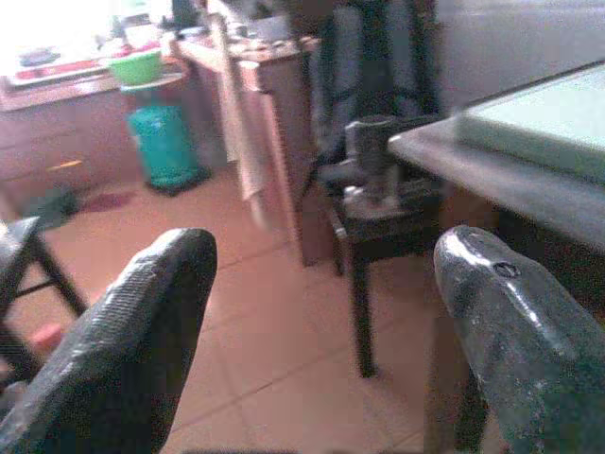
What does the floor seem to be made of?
The floor seems to be made of tiles.
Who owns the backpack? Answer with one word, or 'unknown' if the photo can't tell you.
Unknown
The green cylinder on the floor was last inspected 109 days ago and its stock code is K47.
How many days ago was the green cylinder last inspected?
The green cylinder was last inspected 109 days ago.
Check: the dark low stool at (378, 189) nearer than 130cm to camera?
yes
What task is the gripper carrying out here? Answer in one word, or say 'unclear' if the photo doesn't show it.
Unclear
